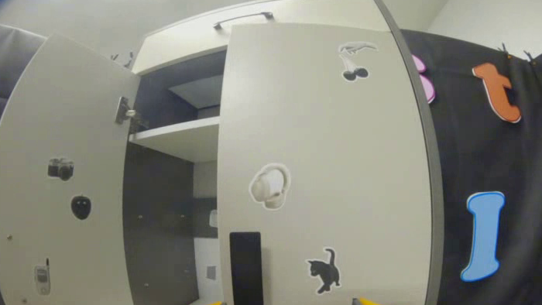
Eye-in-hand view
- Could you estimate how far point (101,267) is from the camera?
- It's roughly 30.1cm from the lens.
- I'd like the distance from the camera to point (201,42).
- That's 44.1cm.
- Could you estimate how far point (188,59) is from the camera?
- The camera is 44.6cm from point (188,59).
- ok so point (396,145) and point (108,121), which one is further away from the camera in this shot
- It would be point (108,121).
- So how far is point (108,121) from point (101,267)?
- Somewhere around 28.4cm.
